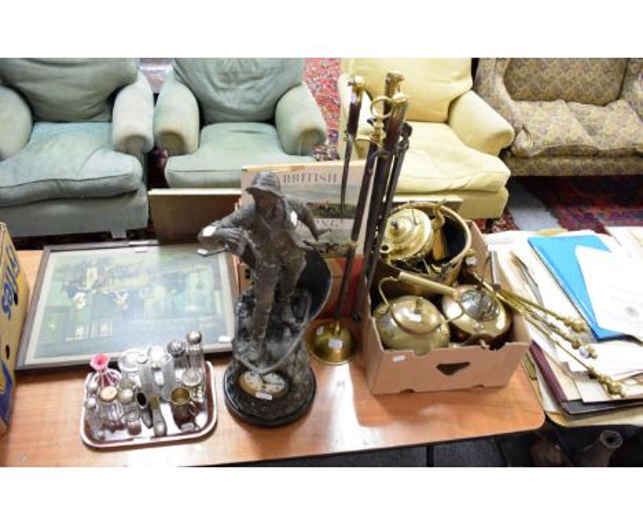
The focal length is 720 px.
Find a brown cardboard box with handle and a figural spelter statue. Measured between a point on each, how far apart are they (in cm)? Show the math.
Brown cardboard box with handle: pixel (443, 358), depth ≈ 162.5 cm
Figural spelter statue: pixel (271, 304), depth ≈ 148.6 cm
Difference in the image plane ≈ 39.8 cm
Depth difference = 162.5 − 148.6 = 13.9 cm
Distance = √(difference in the image plane² + depth difference²) = √(39.8² + 13.9²) = 42.2 cm
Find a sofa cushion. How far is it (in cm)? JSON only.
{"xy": [228, 155], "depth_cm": 267.3}
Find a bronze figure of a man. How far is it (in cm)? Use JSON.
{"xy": [267, 249], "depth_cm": 140.2}
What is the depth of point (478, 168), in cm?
278.7
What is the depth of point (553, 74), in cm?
339.8
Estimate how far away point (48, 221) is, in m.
2.581
